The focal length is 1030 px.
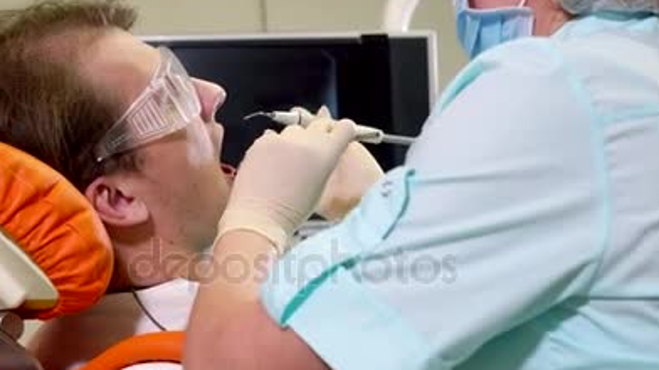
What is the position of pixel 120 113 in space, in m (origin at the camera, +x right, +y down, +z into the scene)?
(-0.25, -0.09, 1.23)

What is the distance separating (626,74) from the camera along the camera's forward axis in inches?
33.3

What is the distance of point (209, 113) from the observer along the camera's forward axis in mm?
1322

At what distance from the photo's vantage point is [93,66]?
124 cm

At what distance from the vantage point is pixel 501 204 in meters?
0.80

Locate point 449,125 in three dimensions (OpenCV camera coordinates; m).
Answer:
(0.10, -0.05, 0.84)

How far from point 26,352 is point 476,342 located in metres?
0.51

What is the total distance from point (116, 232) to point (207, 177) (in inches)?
5.2

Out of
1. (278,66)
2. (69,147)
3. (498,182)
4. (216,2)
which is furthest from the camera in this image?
(216,2)

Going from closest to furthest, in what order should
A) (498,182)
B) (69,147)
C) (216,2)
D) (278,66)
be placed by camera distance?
(498,182)
(69,147)
(278,66)
(216,2)

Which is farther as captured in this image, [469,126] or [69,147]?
[69,147]

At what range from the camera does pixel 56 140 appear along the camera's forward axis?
120 centimetres

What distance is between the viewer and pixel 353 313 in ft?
2.63

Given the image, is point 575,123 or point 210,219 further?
point 210,219

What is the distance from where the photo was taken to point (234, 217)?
1020 millimetres

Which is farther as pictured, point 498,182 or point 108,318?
point 108,318

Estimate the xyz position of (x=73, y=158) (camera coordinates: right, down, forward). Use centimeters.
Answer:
(-31, -3, 122)

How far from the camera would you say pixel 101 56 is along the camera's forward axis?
49.3 inches

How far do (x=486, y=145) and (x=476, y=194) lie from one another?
0.13 ft

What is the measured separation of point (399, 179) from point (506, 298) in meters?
0.13

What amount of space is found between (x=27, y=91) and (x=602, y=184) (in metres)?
0.71

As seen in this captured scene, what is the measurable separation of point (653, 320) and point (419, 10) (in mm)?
2126

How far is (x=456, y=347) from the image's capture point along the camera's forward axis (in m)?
0.81
